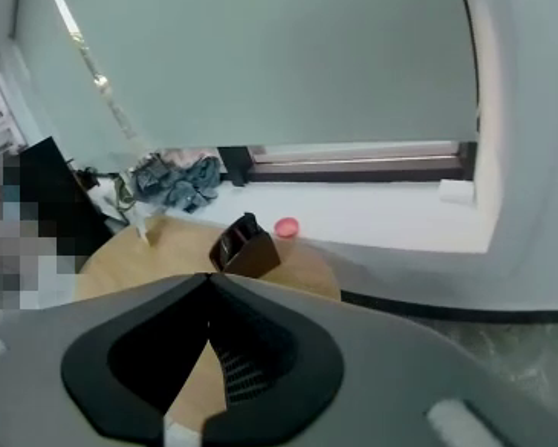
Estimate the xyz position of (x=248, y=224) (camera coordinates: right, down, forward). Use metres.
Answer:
(-0.071, 0.003, 0.558)

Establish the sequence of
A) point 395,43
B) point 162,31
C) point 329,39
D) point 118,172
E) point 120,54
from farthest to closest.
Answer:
point 118,172 → point 120,54 → point 162,31 → point 329,39 → point 395,43

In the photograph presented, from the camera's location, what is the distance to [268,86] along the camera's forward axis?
0.647 meters

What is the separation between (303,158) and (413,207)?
1.700 ft

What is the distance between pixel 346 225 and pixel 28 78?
12.200 ft

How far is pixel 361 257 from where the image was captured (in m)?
0.743

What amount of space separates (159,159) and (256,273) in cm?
87.8

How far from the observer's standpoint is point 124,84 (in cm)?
90.0

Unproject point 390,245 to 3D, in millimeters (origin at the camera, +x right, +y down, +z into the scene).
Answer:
(313, 70, 674)

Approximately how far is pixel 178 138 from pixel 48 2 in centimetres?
151.4

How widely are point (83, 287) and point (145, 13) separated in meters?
1.162

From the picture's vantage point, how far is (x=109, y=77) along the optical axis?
90.7cm

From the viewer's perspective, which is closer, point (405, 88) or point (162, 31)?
point (405, 88)

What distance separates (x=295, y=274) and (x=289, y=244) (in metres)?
0.111

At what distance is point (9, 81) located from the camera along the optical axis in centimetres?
131.2

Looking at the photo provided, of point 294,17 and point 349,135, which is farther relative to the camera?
point 349,135

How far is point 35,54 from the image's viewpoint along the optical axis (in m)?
1.026

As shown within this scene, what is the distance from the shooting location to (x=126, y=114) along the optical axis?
1.072m

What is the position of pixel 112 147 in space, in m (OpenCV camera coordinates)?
(-1.311, -0.556, 1.443)

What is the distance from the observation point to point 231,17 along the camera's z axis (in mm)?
512

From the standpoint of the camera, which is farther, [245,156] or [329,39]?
[245,156]

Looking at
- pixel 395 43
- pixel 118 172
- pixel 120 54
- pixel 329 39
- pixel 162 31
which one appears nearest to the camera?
pixel 395 43

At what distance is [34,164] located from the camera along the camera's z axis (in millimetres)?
909
